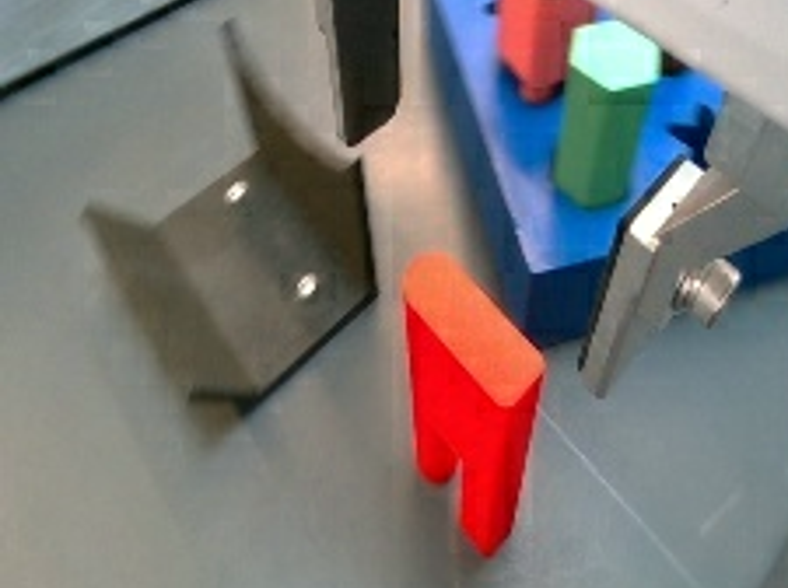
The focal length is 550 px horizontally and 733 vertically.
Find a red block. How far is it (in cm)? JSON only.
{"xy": [474, 376], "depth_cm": 16.7}
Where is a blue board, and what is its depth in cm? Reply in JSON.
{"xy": [548, 250], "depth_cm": 25.7}
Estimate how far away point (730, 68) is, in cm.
6.6
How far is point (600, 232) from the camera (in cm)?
26.1
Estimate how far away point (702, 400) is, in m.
0.28
